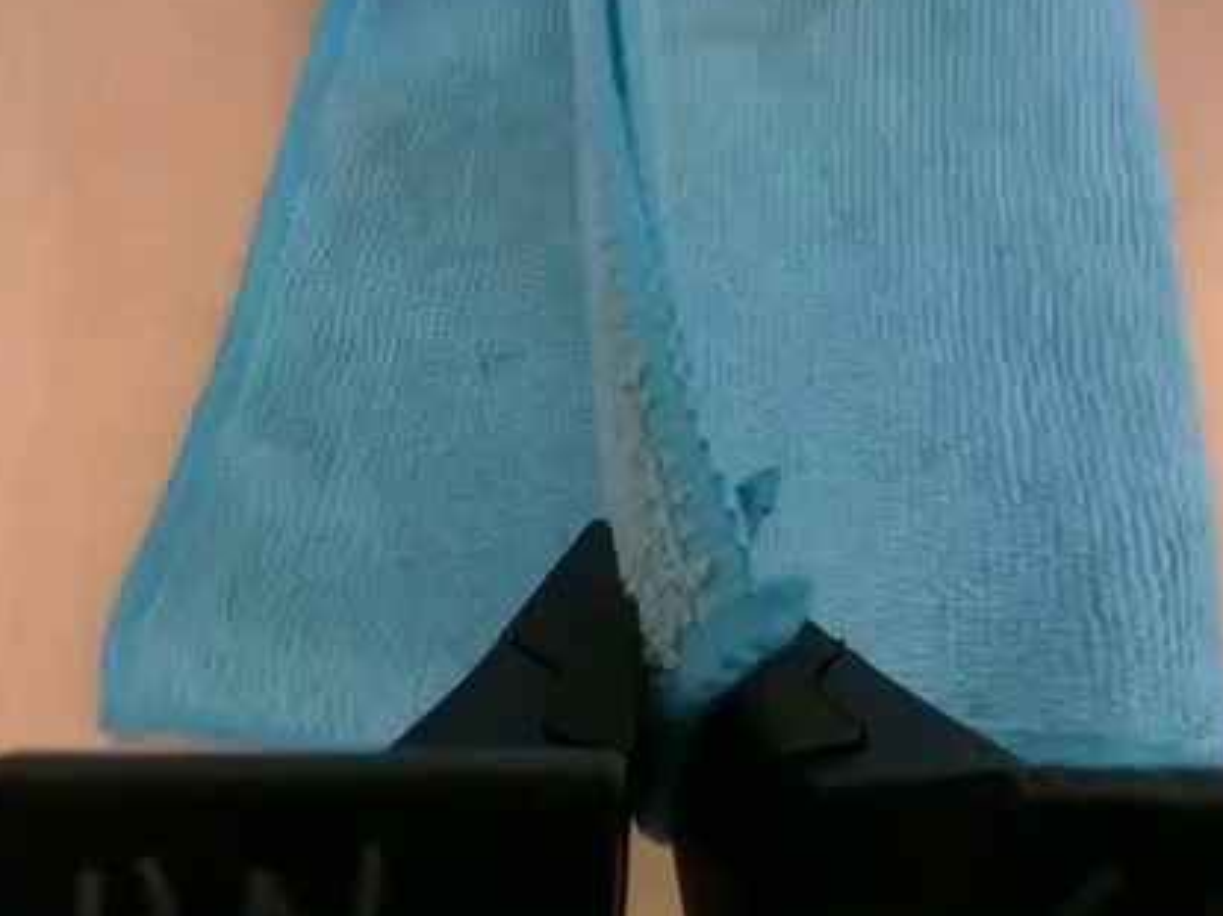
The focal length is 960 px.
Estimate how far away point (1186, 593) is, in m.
0.147
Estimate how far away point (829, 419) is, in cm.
15.7
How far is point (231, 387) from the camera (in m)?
0.164
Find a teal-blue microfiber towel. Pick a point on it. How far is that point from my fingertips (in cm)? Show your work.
Where the fingertips would meet: pixel (642, 573), depth ≈ 11.0 cm
Teal-blue microfiber towel: pixel (711, 278), depth ≈ 16.5 cm
Forward = object depth - fingertip depth = 16.5 - 11.0 = 5.5 cm
Right of the fingertips ≈ 1.7 cm
Down from the fingertips ≈ -4.1 cm
Distance = √(forward² + right² + down²) = √(5.5² + 1.7² + (-4.1)²) = 7.1 cm
